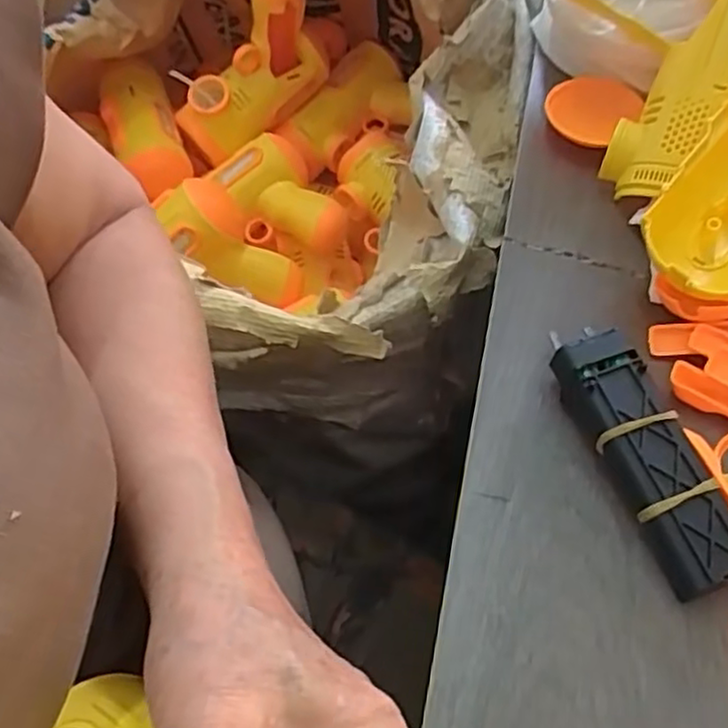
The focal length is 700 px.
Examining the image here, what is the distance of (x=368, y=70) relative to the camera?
0.656 metres

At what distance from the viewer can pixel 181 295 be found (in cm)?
29.9

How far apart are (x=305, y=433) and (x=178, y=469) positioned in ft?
0.791

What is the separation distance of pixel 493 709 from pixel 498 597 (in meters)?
0.039

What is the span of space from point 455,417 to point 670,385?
0.201 meters

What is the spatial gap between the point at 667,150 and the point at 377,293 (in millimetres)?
158

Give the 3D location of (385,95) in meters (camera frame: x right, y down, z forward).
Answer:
(0.021, -0.244, 0.653)

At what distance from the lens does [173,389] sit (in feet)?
0.857

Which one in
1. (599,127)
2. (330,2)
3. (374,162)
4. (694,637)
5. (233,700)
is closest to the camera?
(233,700)

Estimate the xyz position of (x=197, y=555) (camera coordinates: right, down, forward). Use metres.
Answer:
(-0.051, 0.059, 0.217)

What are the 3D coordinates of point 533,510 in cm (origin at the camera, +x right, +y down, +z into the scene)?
(6.9, 6.0, 28.0)

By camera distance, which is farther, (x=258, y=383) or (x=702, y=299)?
(x=258, y=383)

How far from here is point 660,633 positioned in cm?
24.9

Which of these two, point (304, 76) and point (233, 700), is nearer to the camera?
point (233, 700)

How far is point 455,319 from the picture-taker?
429 mm

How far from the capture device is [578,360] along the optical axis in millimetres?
286

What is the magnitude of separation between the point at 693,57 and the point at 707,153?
0.059m

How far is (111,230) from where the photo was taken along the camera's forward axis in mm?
299

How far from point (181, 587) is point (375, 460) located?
0.972 feet

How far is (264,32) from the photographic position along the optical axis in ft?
1.882

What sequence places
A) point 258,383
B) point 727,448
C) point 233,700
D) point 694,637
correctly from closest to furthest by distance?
point 233,700 < point 694,637 < point 727,448 < point 258,383

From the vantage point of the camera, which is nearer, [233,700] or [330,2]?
[233,700]

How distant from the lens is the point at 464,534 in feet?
0.902
